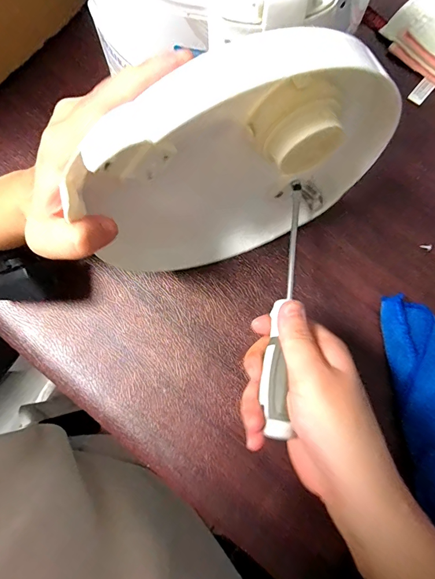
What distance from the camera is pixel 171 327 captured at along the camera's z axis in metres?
0.33

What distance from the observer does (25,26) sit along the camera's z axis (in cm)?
35.1

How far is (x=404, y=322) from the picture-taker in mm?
322

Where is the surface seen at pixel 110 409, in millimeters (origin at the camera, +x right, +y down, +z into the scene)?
(-94, 105, 312)

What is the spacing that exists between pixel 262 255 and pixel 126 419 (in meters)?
0.19

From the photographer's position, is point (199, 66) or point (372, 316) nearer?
point (199, 66)

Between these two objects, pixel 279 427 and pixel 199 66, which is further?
pixel 279 427

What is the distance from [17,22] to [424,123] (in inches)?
16.72

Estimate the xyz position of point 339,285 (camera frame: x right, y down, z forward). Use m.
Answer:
(0.116, -0.004, 0.338)

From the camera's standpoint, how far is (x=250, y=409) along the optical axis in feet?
0.73

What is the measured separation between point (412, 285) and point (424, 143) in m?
0.16

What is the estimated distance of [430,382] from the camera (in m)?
0.31

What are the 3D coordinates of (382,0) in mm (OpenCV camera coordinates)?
(186, -325, 400)

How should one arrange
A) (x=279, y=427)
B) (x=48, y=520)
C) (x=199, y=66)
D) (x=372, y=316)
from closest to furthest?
(x=199, y=66), (x=279, y=427), (x=48, y=520), (x=372, y=316)

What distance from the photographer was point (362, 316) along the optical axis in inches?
12.89

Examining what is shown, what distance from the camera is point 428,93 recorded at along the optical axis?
38.3 cm

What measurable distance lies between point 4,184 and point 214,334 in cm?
20.2

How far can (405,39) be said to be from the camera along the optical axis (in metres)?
0.39

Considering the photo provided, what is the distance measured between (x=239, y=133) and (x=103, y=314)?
205 mm

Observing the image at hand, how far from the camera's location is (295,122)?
18.7 cm

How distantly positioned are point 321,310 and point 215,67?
9.43 inches

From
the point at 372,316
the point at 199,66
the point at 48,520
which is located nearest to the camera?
the point at 199,66

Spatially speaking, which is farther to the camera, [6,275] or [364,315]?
[364,315]
